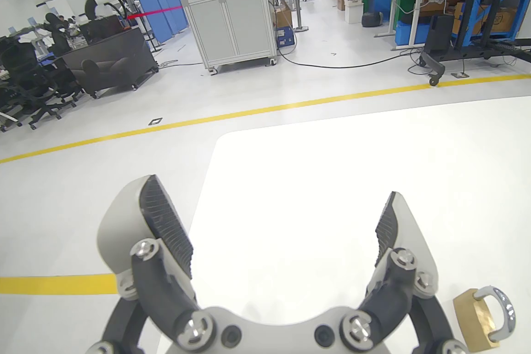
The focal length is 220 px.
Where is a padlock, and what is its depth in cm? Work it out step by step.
Position in the image: (474, 318)
Edge pixels: (478, 290), (495, 347)
Size in the image = sqrt((495 - 478)**2 + (347 - 290)**2) = 59 px
True size ~ 4.8 cm
Depth = focal length * true size / size in the image = 220 * 4.8 / 59 = 17.9 cm
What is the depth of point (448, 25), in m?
1.859
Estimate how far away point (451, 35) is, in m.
2.110
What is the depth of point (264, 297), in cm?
23.1
